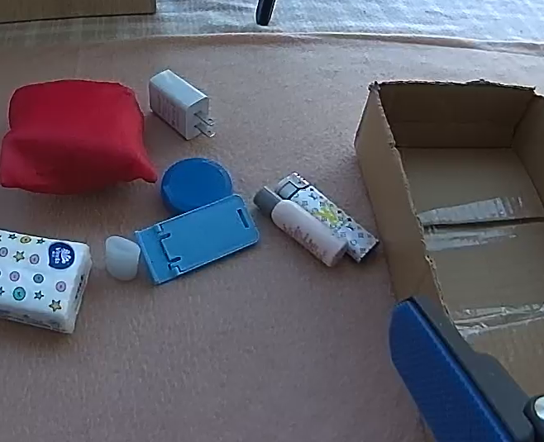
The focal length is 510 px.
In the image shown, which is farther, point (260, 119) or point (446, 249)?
point (260, 119)

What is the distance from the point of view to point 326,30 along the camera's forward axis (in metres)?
0.51

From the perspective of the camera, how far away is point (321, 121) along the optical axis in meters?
0.42

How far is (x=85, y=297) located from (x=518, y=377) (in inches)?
11.22

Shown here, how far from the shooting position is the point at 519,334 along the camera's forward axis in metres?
0.32

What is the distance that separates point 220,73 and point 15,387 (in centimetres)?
31.3

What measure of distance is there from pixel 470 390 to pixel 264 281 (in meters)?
0.25

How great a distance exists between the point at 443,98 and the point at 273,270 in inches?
7.41

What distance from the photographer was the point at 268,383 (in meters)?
0.29

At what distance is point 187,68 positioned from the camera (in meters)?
0.44

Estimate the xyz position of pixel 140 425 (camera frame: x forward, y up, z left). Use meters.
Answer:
(0.261, -0.116, 0.068)

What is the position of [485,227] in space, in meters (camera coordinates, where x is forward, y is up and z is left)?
(0.370, -0.009, -0.165)

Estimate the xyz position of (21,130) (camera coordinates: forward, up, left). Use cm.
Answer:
(30.5, 5.8, 16.5)

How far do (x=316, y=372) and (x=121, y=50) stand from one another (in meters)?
0.34

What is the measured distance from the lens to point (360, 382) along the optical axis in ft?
0.97

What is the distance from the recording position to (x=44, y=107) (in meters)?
0.33

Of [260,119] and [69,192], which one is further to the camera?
[260,119]

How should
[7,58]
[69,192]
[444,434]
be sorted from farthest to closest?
[7,58] → [69,192] → [444,434]

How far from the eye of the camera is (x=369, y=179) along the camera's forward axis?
1.214 ft

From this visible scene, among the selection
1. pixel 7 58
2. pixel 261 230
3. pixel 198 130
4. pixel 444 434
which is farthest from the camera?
pixel 7 58

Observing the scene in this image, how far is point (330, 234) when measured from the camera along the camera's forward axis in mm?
332

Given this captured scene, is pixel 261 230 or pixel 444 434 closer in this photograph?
pixel 444 434

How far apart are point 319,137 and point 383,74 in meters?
0.12
